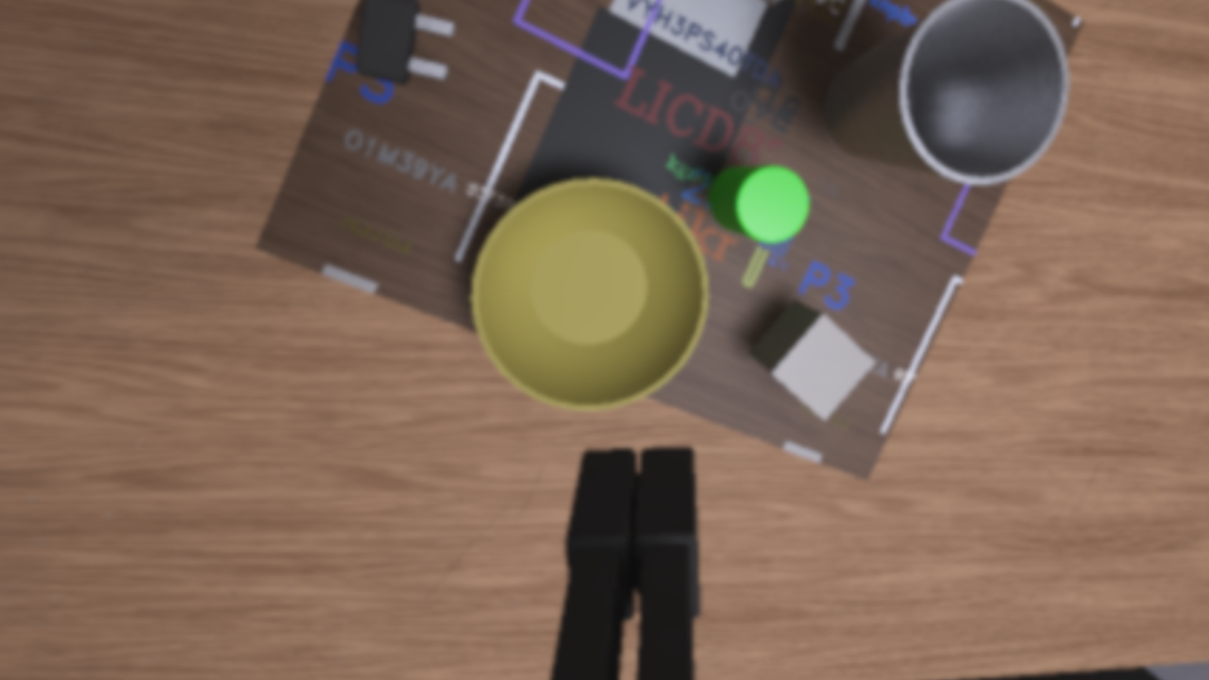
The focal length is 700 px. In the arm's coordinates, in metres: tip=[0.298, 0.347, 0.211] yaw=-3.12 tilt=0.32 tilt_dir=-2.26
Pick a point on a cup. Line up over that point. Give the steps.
Cup: pixel (955, 92)
Spot straight below the gripper: (568, 275)
Error right in the image ≈ 0.219 m
Error up in the image ≈ 0.096 m
Image right, in the arm's axes = (cos(yaw), sin(yaw)) = (cos(-3.12), sin(-3.12)) = (-1.000, -0.022)
Image up, in the arm's axes = (-sin(yaw), cos(yaw)) = (0.022, -1.000)
Move = error right × image right + error up × image up = 0.219 × (-1.000, -0.022) + 0.096 × (0.022, -1.000) = (-0.217, -0.101) m
Goal = tip + move = (0.298, 0.347) + (-0.217, -0.101) = (0.081, 0.246) m
Length of the move = √((-0.217)² + (-0.101)²) = 0.239 m
Lined up already (within 0.02 m)? 0.239 ≥ 0.02, so no
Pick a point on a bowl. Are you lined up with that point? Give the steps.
Bowl: pixel (590, 296)
Spot straight below the gripper: (568, 275)
Error right in the image ≈ 0.012 m
Error up in the image ≈ -0.013 m
Image right, in the arm's axes = (cos(yaw), sin(yaw)) = (cos(-3.12), sin(-3.12)) = (-1.000, -0.022)
Image up, in the arm's axes = (-sin(yaw), cos(yaw)) = (0.022, -1.000)
Move = error right × image right + error up × image up = 0.012 × (-1.000, -0.022) + (-0.013) × (0.022, -1.000) = (-0.012, 0.013) m
Goal = tip + move = (0.298, 0.347) + (-0.012, 0.013) = (0.286, 0.360) m
Length of the move = √((-0.012)² + 0.013²) = 0.018 m
Lined up (within 0.02 m)? 0.018 < 0.02, so yes
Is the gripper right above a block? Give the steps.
Block: pixel (811, 358)
Spot straight below the gripper: (568, 275)
Error right in the image ≈ 0.131 m
Error up in the image ≈ -0.050 m
Image right, in the arm's axes = (cos(yaw), sin(yaw)) = (cos(-3.12), sin(-3.12)) = (-1.000, -0.022)
Image up, in the arm's axes = (-sin(yaw), cos(yaw)) = (0.022, -1.000)
Move = error right × image right + error up × image up = 0.131 × (-1.000, -0.022) + (-0.050) × (0.022, -1.000) = (-0.132, 0.047) m
Goal = tip + move = (0.298, 0.347) + (-0.132, 0.047) = (0.166, 0.394) m
Length of the move = √((-0.132)² + 0.047²) = 0.140 m
Lined up (within 0.02 m)? 0.140 ≥ 0.02, so no
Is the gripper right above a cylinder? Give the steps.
Cylinder: pixel (760, 202)
Spot straight below the gripper: (568, 275)
Error right in the image ≈ 0.096 m
Error up in the image ≈ 0.040 m
Image right, in the arm's axes = (cos(yaw), sin(yaw)) = (cos(-3.12), sin(-3.12)) = (-1.000, -0.022)
Image up, in the arm's axes = (-sin(yaw), cos(yaw)) = (0.022, -1.000)
Move = error right × image right + error up × image up = 0.096 × (-1.000, -0.022) + 0.040 × (0.022, -1.000) = (-0.095, -0.042) m
Goal = tip + move = (0.298, 0.347) + (-0.095, -0.042) = (0.203, 0.305) m
Length of the move = √((-0.095)² + (-0.042)²) = 0.104 m
Lined up (within 0.02 m)? 0.104 ≥ 0.02, so no
